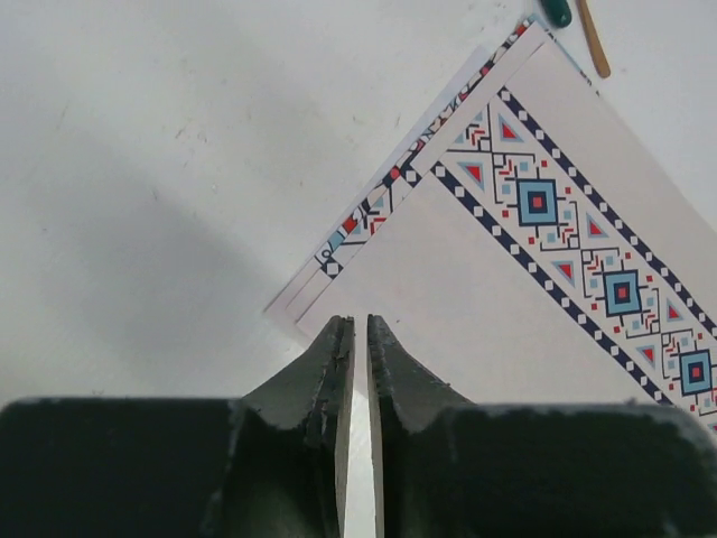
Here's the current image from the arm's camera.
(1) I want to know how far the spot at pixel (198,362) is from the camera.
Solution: Looks like 23.2 cm.
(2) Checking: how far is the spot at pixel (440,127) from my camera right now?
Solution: That's 28.5 cm.
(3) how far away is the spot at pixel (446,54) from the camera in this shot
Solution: Looks like 29.0 cm.
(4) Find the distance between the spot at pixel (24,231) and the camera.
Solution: It's 21.1 cm away.
